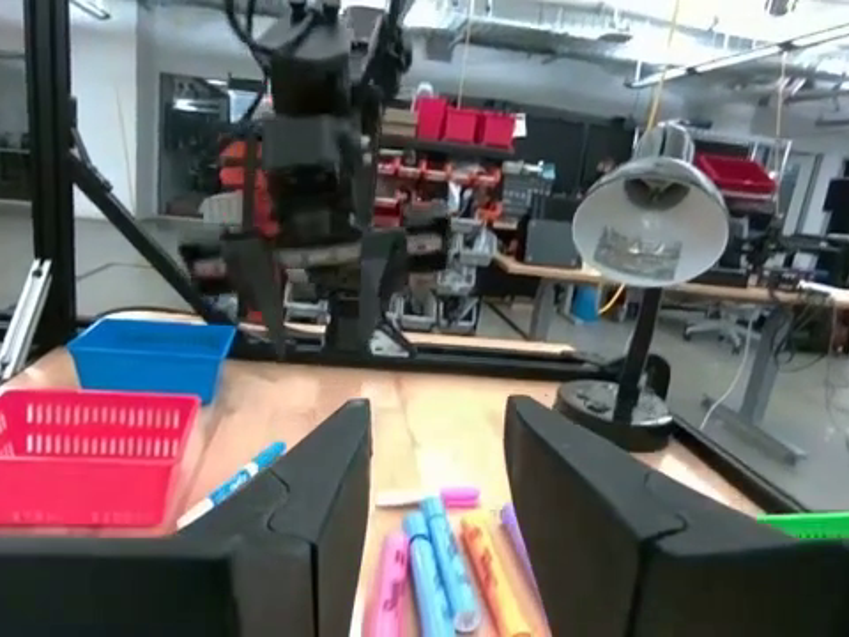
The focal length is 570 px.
**Question:** Are the gripper fingertips closer than 0.13 m to the pink highlighter at 388,609? True or false?
**Answer:** false

